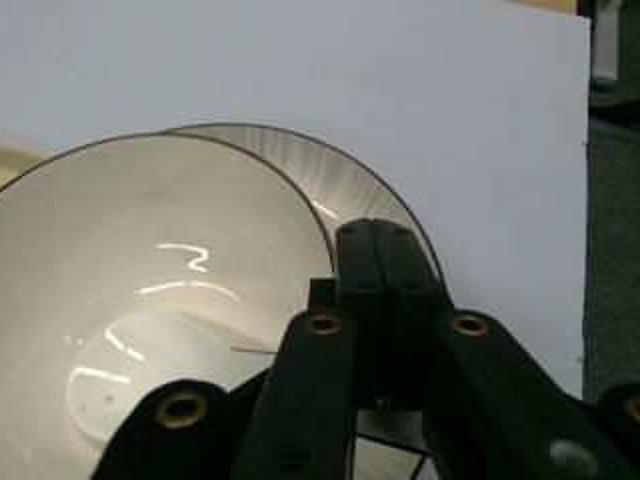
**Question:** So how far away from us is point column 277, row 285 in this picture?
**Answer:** approx. 0.157 m

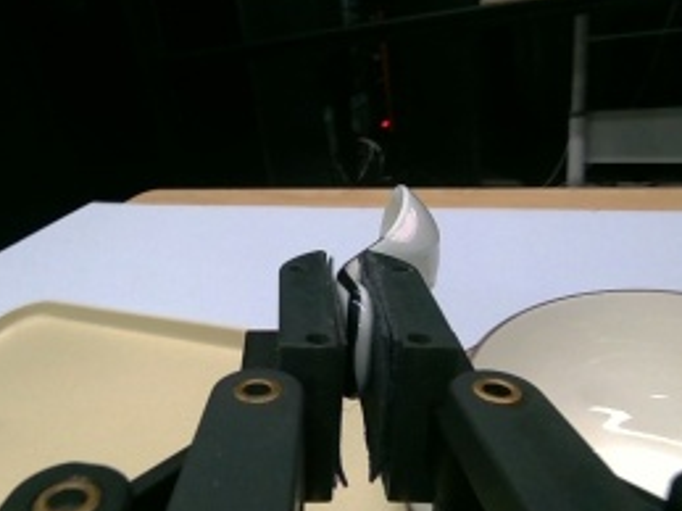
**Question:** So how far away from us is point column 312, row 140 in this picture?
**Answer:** approx. 1.710 m

